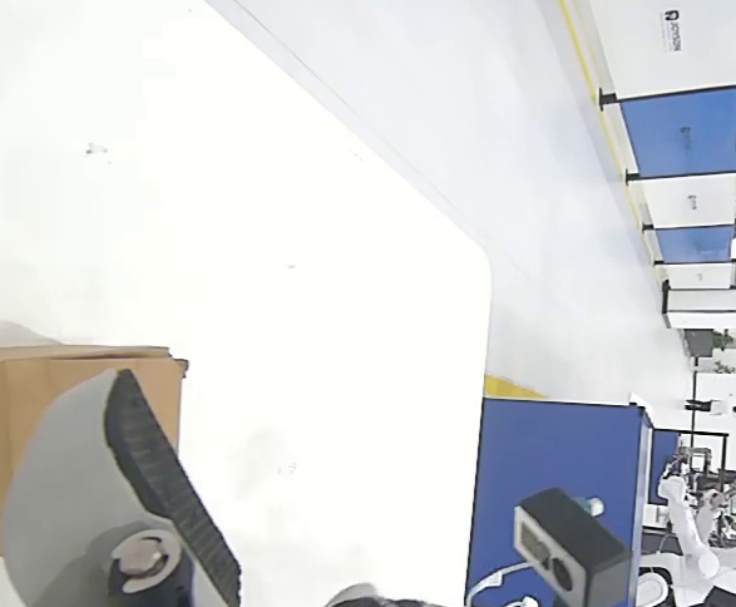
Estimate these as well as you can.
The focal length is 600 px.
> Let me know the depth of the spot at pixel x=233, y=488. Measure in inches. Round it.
18
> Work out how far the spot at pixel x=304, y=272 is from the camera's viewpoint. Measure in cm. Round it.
54
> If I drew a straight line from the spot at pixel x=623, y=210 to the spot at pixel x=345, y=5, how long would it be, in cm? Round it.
425
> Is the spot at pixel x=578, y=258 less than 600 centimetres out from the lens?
yes
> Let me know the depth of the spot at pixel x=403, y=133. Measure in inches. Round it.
82
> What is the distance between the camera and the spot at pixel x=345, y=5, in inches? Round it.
71
